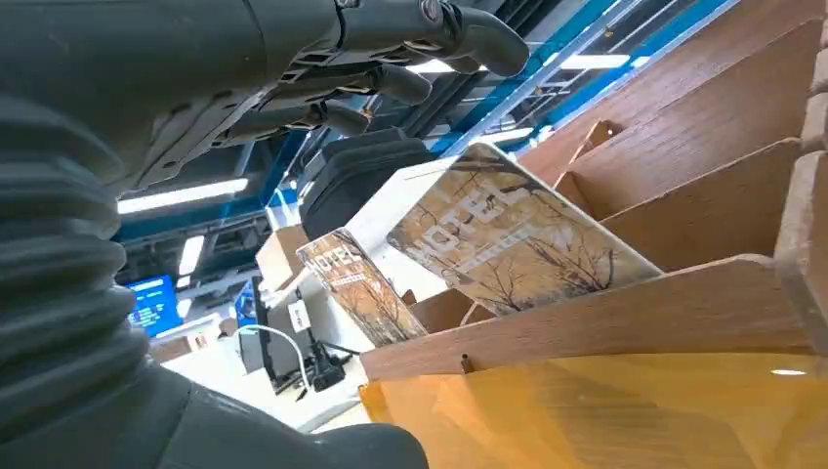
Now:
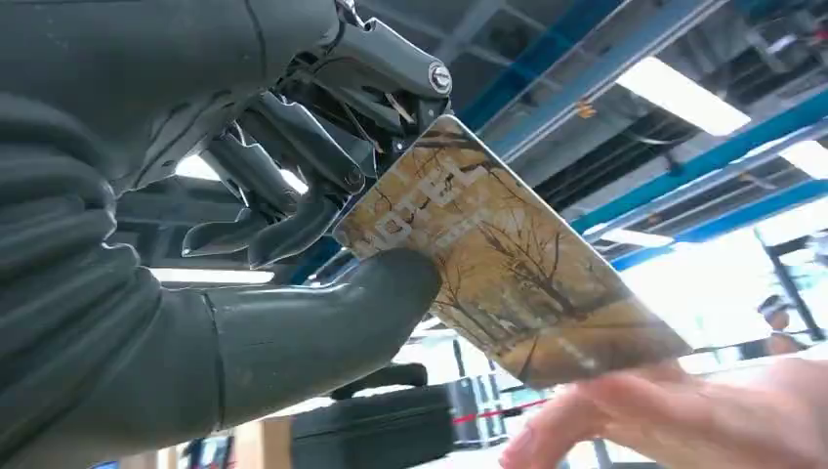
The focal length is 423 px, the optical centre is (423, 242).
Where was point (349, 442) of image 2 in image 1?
[350, 181]
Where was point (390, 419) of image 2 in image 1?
[380, 162]
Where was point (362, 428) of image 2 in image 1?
[358, 170]
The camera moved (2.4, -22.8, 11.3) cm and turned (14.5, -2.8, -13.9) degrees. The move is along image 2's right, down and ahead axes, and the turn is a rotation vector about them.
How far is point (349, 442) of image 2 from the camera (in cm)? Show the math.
In image 1: (350, 181)
Lens distortion: small
Corrected for the turn = (350, 181) rotated by (-14.5, 2.8, 13.9) degrees = (375, 275)
Disparity in y = 275 − 442 = -167 px
Pixels from centre = 275 − 242 = 33 px
Depth = (focal length × move down − pixels from centre × move ahead) ÷ disparity = (423 × (-22.8) − 33 × 11.3) ÷ (-167) = (-9644.4 − 372.9) ÷ (-167) = -10017.3 ÷ (-167) = 60.0 cm
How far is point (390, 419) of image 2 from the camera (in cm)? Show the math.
In image 1: (380, 162)
Lens distortion: small
Corrected for the turn = (380, 162) rotated by (-14.5, 2.8, 13.9) degrees = (408, 264)
Disparity in y = 264 − 419 = -155 px
Pixels from centre = 264 − 242 = 22 px
Depth = (focal length × move down − pixels from centre × move ahead) ÷ disparity = (423 × (-22.8) − 22 × 11.3) ÷ (-155) = (-9644.4 − 248.6) ÷ (-155) = -9893 ÷ (-155) = 63.8 cm
